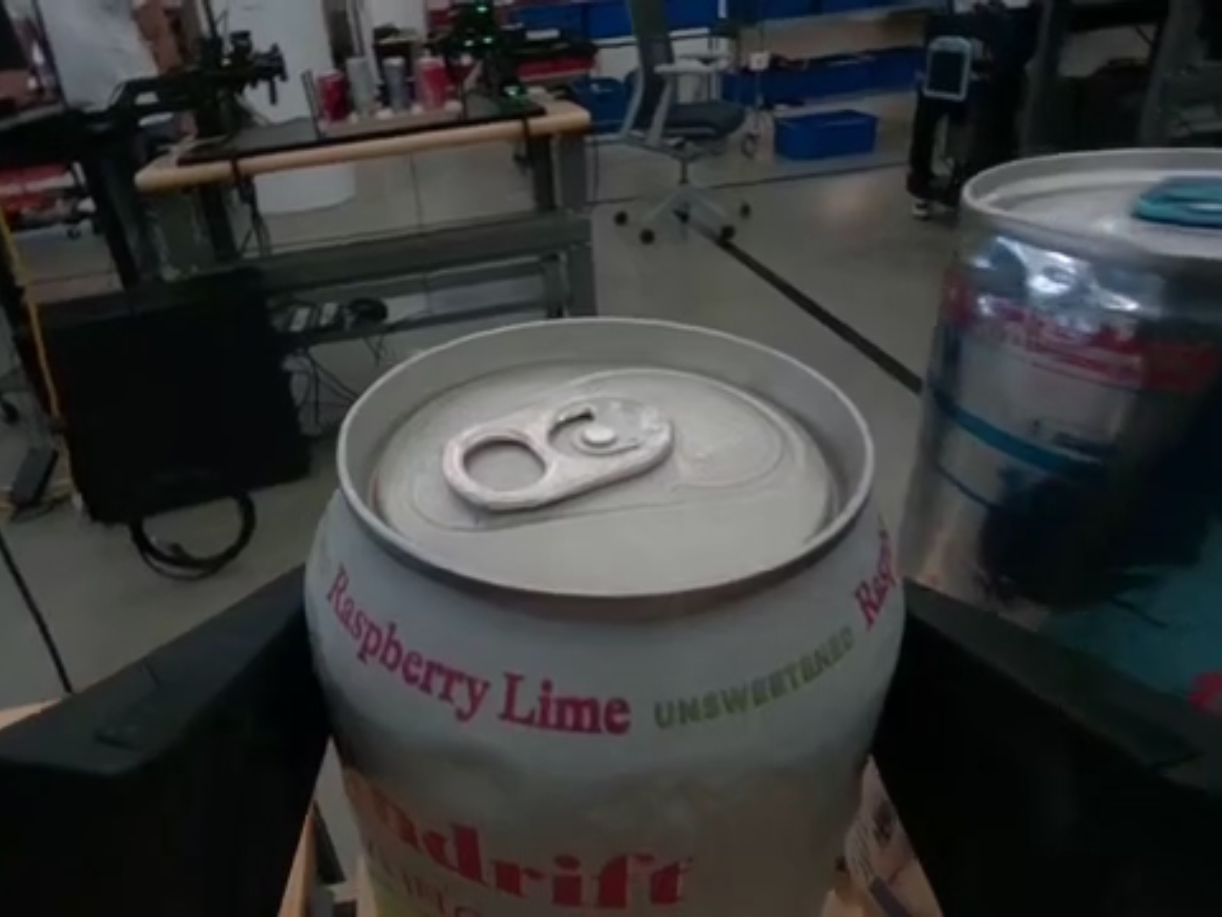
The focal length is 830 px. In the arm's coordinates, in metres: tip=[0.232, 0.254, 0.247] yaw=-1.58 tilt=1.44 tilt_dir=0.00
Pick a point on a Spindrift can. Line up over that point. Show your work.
Spindrift can: pixel (607, 599)
Spot straight below the gripper: (610, 609)
Gap right in the image: about -0.003 m
Gap up in the image: about -0.030 m
Image right, in the arm's axes = (cos(yaw), sin(yaw)) = (cos(-1.58), sin(-1.58)) = (-0.009, -1.000)
Image up, in the arm's axes = (-sin(yaw), cos(yaw)) = (1.000, -0.009)
Move = gap right * image right + gap up * image up = -0.003 * (-0.009, -1.000) + (-0.030) * (1.000, -0.009) = (-0.030, 0.003) m
Target = tip + move = (0.232, 0.254) + (-0.030, 0.003) = (0.202, 0.257) m
Length of the move = sqrt((-0.030)^2 + 0.003^2) = 0.030 m
Lined up before the move (within 0.02 m)? 0.030 >= 0.02, so no
